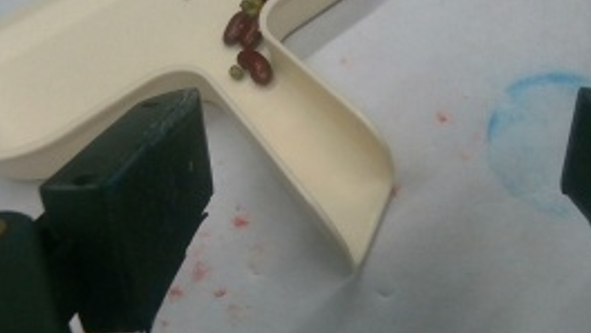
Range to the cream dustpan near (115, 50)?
Roughly 20cm from the viewpoint.
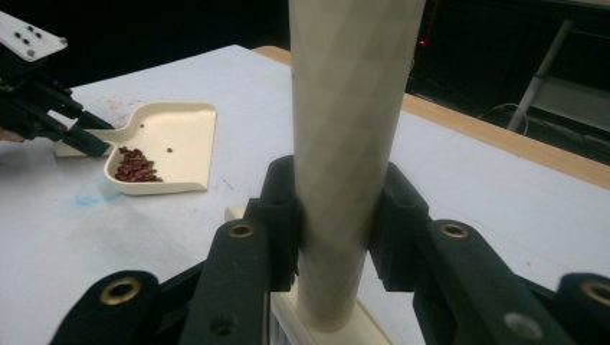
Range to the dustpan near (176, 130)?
Roughly 41cm from the viewpoint.
